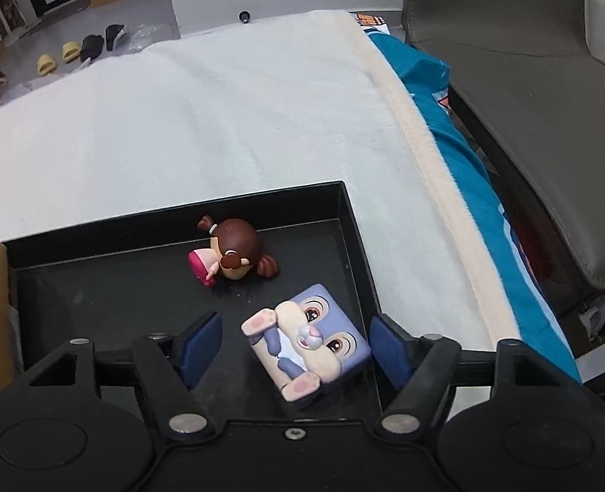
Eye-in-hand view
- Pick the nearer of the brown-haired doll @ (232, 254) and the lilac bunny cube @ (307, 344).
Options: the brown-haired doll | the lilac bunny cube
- the lilac bunny cube
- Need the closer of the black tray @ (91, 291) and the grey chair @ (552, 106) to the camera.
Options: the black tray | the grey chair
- the black tray
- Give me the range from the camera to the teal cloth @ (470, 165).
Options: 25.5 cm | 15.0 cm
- 25.5 cm
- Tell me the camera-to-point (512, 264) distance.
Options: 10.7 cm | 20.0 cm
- 20.0 cm
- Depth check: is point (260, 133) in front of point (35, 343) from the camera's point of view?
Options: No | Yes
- No
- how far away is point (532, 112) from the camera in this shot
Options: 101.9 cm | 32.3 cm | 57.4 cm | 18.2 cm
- 32.3 cm
